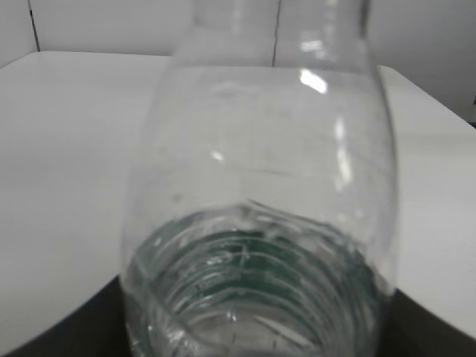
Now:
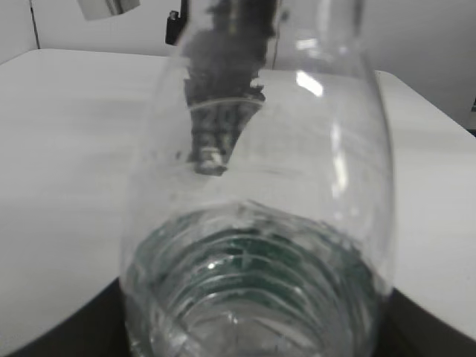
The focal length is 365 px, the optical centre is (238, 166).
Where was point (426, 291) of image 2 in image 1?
[429, 287]
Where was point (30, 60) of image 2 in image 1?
[30, 63]
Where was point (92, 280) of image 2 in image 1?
[95, 282]
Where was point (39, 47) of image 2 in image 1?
[39, 50]
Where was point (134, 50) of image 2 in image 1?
[134, 50]
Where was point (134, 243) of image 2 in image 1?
[136, 244]
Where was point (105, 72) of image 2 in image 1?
[105, 73]
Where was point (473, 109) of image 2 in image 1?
[474, 102]
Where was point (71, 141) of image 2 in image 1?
[72, 143]
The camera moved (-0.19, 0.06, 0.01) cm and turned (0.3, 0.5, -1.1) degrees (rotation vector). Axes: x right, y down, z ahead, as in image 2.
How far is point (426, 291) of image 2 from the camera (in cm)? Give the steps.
In image 1: (429, 287)
Lens distortion: small
Without the rotation = (429, 287) rotated by (-0.3, -0.5, 1.1) degrees = (423, 292)
Disparity in x = 423 − 426 = -3 px, too small to triangulate
Depth by eye ≈ 21.4 cm
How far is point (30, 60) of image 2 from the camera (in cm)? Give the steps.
In image 1: (30, 63)
Lens distortion: small
Without the rotation = (30, 63) rotated by (-0.3, -0.5, 1.1) degrees = (28, 61)
Disparity in x = 28 − 30 = -2 px, too small to triangulate
Depth by eye ≈ 54.6 cm
